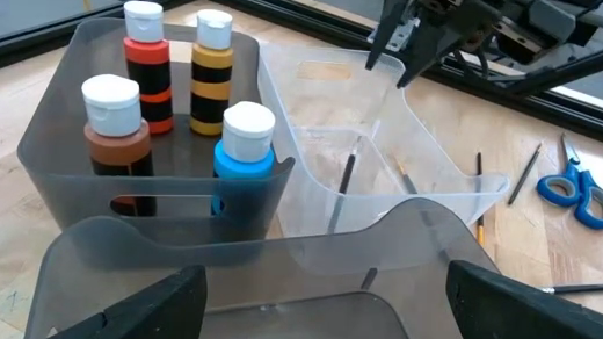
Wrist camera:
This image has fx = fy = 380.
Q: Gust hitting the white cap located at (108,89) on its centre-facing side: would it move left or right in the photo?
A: Left.
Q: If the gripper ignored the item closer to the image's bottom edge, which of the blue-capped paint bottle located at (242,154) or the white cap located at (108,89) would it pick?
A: The white cap.
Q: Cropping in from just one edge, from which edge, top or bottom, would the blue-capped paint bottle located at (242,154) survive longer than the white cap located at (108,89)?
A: Top.
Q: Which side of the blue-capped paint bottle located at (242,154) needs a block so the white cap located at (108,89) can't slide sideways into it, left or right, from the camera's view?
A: Left.
